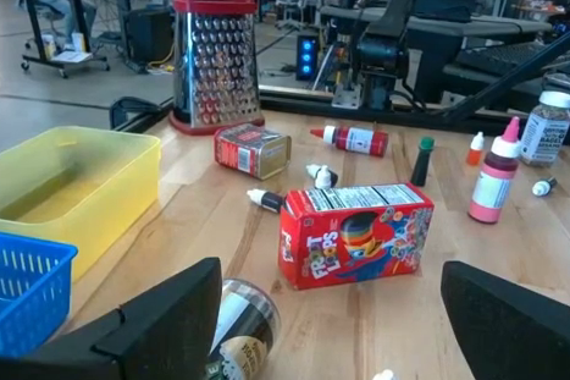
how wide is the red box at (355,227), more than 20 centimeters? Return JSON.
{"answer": false}
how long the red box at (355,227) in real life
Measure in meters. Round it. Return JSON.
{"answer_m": 0.12}
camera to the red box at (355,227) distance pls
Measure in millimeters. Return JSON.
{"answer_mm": 297}
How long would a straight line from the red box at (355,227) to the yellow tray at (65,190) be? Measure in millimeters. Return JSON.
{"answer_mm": 293}
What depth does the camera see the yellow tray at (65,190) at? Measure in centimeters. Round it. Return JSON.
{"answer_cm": 39}
